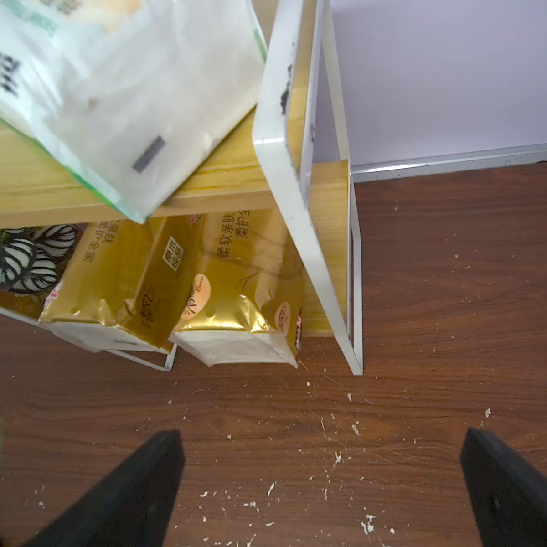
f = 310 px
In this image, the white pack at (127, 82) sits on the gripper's left.
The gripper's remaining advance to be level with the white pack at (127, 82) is 4.6 cm.
